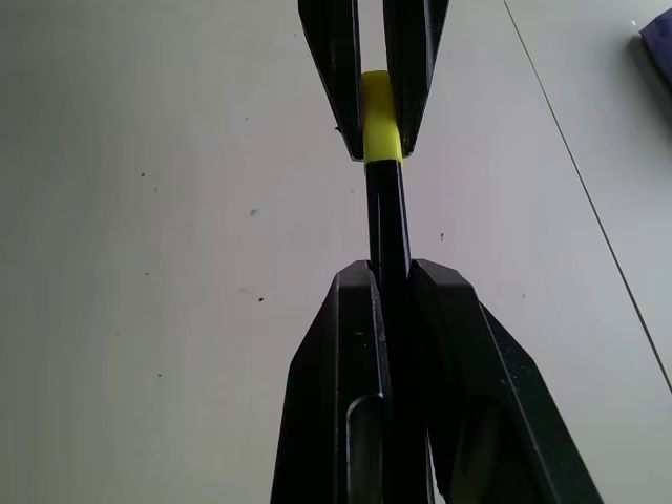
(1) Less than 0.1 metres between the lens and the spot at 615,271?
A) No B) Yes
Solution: A) No
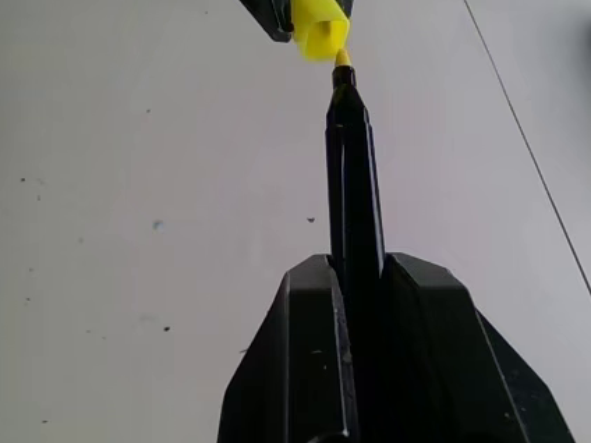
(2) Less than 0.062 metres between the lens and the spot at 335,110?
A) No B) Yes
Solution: A) No
